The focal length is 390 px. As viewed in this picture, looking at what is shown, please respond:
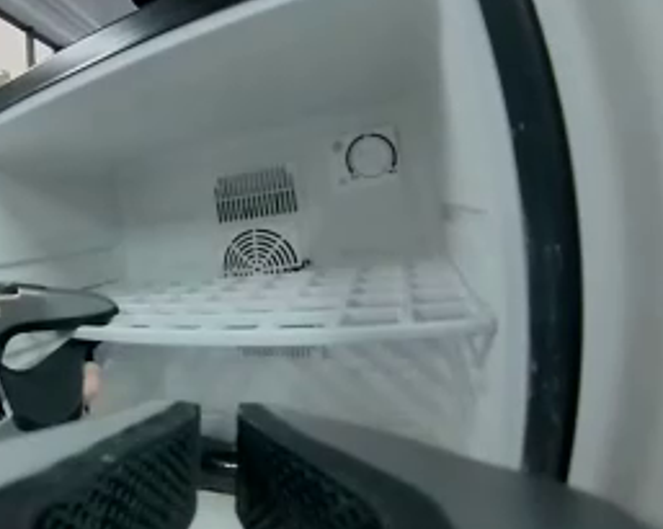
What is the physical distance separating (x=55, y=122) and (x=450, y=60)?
25.5 cm

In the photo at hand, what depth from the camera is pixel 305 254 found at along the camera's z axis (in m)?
0.389

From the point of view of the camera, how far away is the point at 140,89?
0.660ft

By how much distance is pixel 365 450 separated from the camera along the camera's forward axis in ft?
0.286

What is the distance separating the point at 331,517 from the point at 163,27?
0.210 m

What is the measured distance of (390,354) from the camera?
0.389 meters

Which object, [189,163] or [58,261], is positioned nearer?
[58,261]

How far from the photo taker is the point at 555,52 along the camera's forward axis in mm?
77

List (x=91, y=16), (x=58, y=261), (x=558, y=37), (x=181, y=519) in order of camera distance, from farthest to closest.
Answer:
(x=91, y=16)
(x=58, y=261)
(x=181, y=519)
(x=558, y=37)

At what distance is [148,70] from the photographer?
18.3 cm

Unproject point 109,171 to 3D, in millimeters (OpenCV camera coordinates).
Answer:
(-245, -102, 376)

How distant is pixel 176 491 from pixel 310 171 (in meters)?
0.320

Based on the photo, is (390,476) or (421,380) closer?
(390,476)

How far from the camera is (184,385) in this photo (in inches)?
17.04

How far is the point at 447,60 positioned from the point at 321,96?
0.430 ft

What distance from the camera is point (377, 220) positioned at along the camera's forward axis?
0.372 metres

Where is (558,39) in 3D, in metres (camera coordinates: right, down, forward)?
(0.052, -0.046, 0.075)
